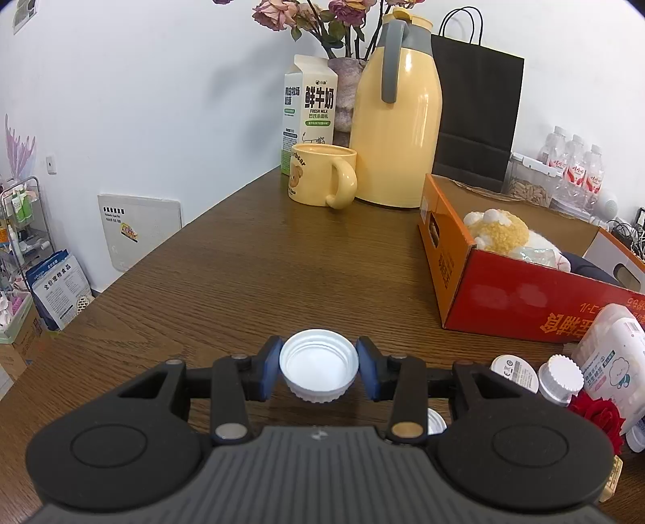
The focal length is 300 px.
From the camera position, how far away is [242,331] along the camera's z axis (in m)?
0.202

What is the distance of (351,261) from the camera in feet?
0.977

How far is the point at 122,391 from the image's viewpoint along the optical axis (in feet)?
0.229

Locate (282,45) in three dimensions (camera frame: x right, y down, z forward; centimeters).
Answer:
(-9.1, -53.4, 56.6)

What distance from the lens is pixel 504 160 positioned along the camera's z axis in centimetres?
48.5

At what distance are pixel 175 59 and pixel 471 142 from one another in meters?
0.791

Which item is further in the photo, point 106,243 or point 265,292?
point 106,243

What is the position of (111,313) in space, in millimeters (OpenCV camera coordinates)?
(-168, 35, 198)

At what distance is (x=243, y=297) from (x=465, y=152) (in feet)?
1.652

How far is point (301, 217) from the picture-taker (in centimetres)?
38.5

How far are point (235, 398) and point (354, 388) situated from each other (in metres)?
0.110

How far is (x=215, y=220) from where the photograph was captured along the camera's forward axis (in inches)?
14.07

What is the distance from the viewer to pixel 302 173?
1.325ft

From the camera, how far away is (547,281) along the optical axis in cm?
17.4

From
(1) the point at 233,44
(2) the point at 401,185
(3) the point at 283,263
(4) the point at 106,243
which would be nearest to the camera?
(3) the point at 283,263

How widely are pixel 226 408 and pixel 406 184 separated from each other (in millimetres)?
425

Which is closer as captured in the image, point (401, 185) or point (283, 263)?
point (283, 263)

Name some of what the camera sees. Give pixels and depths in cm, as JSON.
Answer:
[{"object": "upturned white cap", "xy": [319, 365], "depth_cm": 13.0}, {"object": "counter", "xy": [250, 266], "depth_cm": 27.5}]
